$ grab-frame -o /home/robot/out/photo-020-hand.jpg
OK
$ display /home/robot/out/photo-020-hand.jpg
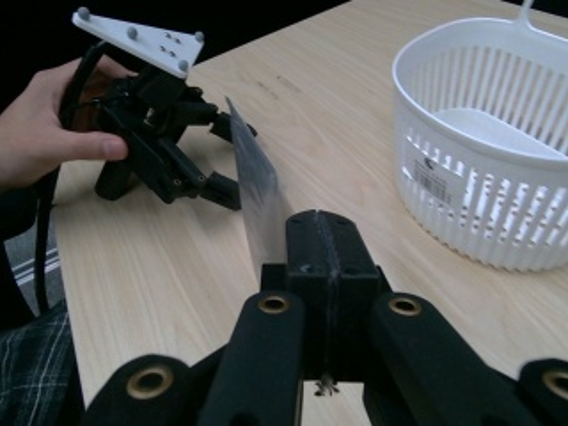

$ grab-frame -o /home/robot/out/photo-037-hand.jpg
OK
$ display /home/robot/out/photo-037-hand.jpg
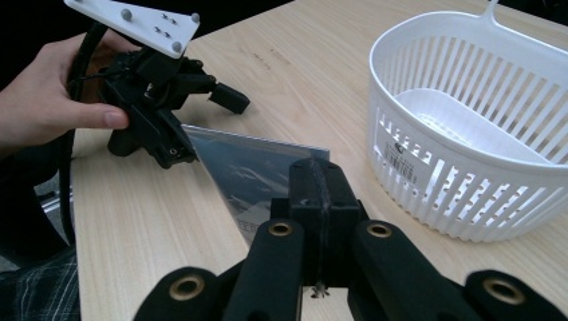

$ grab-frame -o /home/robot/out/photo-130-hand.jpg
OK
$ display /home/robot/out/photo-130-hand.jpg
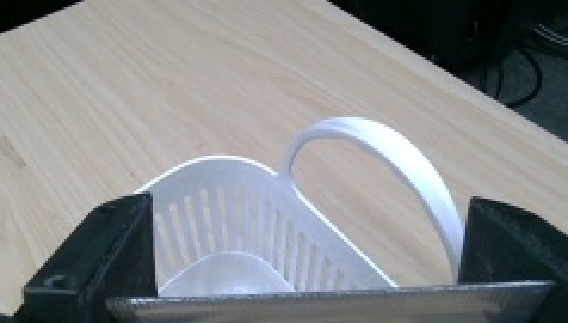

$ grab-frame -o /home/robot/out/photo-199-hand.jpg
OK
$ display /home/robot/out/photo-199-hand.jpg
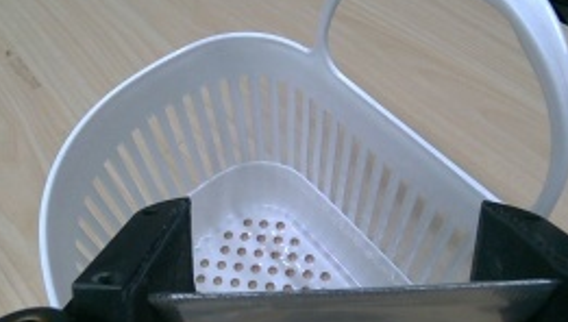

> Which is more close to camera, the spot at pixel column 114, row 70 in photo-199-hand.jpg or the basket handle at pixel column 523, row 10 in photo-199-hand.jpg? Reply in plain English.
Should be the basket handle at pixel column 523, row 10 in photo-199-hand.jpg.
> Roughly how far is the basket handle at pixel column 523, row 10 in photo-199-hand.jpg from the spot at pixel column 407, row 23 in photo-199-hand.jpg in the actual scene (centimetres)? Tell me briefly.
Somewhere around 26.1 centimeters.
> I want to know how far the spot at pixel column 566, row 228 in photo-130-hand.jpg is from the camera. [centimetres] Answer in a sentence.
The spot at pixel column 566, row 228 in photo-130-hand.jpg sits about 33.8 centimeters away.
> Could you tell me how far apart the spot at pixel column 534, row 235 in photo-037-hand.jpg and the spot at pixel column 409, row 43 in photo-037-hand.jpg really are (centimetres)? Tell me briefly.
roughly 17.4 centimeters
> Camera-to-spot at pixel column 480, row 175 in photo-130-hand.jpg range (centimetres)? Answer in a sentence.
That's 36.6 centimeters.
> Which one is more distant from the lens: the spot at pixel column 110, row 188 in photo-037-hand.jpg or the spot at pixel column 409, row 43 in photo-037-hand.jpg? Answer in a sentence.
The more distant is the spot at pixel column 110, row 188 in photo-037-hand.jpg.
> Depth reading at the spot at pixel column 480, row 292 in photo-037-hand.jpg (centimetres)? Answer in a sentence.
It's roughly 5.3 centimeters from the lens.
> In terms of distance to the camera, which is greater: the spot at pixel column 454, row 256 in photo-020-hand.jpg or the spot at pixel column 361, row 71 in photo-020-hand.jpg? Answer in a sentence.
The spot at pixel column 361, row 71 in photo-020-hand.jpg is further away.
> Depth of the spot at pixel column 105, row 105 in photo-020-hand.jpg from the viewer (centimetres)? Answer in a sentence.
It's about 27.6 centimeters away.
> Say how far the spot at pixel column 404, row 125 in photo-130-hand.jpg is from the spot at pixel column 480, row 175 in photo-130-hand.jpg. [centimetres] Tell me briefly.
Around 6.7 centimeters.
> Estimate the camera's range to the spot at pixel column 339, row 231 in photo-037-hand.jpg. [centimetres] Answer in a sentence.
I'd say 7.7 centimeters.
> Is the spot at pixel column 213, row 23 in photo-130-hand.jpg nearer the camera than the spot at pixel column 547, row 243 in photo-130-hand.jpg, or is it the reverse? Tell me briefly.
the spot at pixel column 547, row 243 in photo-130-hand.jpg
